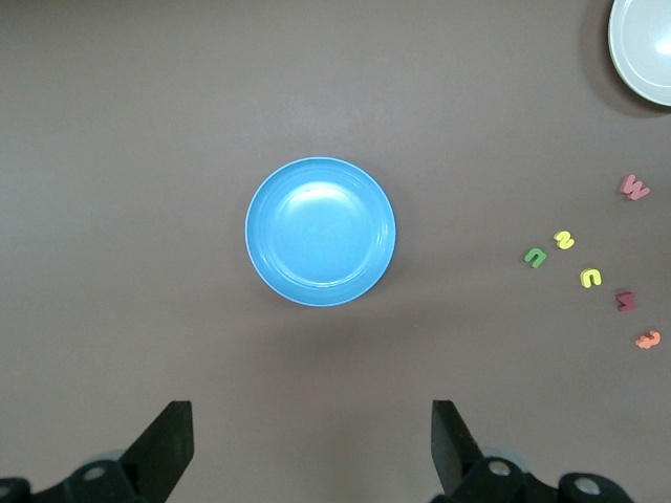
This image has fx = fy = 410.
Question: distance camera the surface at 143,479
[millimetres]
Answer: 114 millimetres

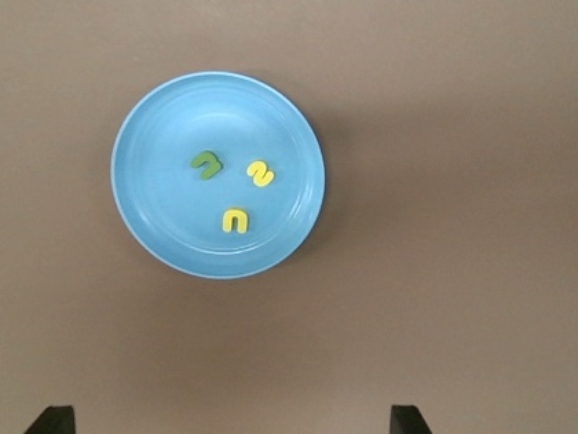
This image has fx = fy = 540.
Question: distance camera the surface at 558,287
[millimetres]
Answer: 558 millimetres

